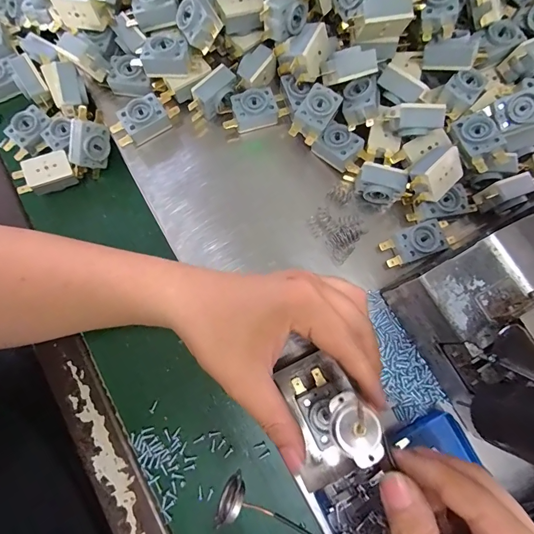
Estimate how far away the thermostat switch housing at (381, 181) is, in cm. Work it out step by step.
Edge pixels: (356, 178), (405, 191)
Real size: about 4.2 cm
Apparent size = sqrt((405 - 356)^2 + (191 - 178)^2) = 51 px
Focal length: about 360 px
Depth = focal length * real size / apparent size = 360 * 4.2 / 51 = 29.6 cm
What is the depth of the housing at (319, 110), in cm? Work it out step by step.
Edge pixels: (325, 86), (292, 136)
Real size: about 4.8 cm
Apparent size = sqrt((325 - 292)^2 + (136 - 86)^2) = 60 px
Depth = focal length * real size / apparent size = 360 * 4.8 / 60 = 28.8 cm
